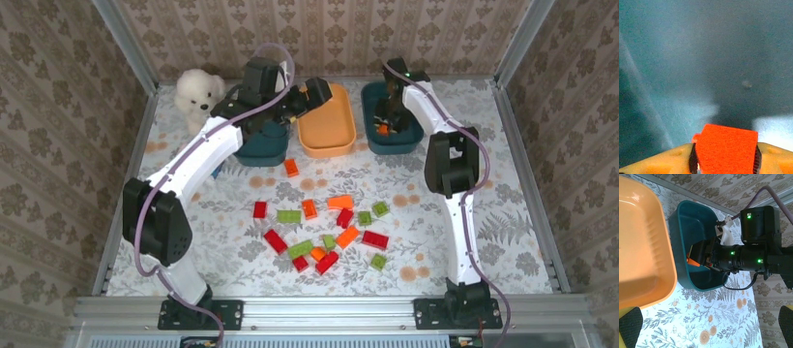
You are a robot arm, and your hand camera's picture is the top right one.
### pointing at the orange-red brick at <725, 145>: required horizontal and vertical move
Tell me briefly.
0.0 cm right and 0.9 cm up in the gripper's frame.

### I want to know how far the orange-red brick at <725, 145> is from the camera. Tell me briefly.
8.5 cm or so.

